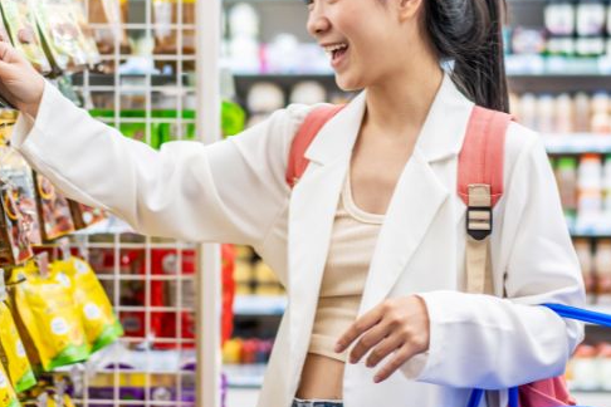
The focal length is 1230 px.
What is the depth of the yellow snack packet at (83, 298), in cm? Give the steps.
Endpoints: (68, 257), (110, 345)
Actual span ≈ 21.5 cm
Span in the image = √((110 − 68)² + (345 − 257)²) = 98 px
Distance = focal length × actual span ÷ span in the image = 1230 × 21.5 ÷ 98 = 269.8 cm
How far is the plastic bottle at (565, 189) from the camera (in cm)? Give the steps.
Endpoints: (567, 156), (568, 215)
Actual span ≈ 25.1 cm
Span in the image = √((568 − 567)² + (215 − 156)²) = 59 px
Distance = focal length × actual span ÷ span in the image = 1230 × 25.1 ÷ 59 = 523.3 cm
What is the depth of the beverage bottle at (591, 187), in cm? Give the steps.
Endpoints: (590, 154), (590, 220)
Actual span ≈ 28.1 cm
Span in the image = 220 − 154 = 66 px
Distance = focal length × actual span ÷ span in the image = 1230 × 28.1 ÷ 66 = 523.7 cm
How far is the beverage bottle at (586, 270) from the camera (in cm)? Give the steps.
Endpoints: (578, 237), (594, 301)
Actual span ≈ 28.4 cm
Span in the image = √((594 − 578)² + (301 − 237)²) = 66 px
Distance = focal length × actual span ÷ span in the image = 1230 × 28.4 ÷ 66 = 529.3 cm
